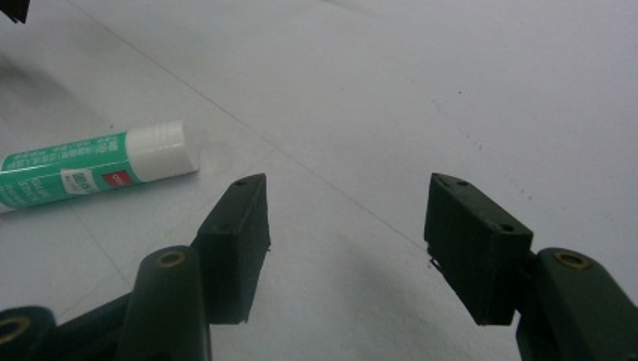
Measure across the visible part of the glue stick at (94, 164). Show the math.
Physical span ≈ 2.5 cm
Edges: (89, 138), (100, 191)
Span in pixels = √((100 - 89)² + (191 - 138)²) = 54 px
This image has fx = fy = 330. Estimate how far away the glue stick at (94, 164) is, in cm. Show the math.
Distance = focal length × physical span / span in pixels = 330 × 2.5 / 54 = 15.3 cm
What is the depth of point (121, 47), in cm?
24.2
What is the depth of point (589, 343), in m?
0.05
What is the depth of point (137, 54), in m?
0.24
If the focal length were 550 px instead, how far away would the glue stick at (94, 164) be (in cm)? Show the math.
Distance = focal length × physical span / span in pixels = 550 × 2.5 / 54 = 25.5 cm
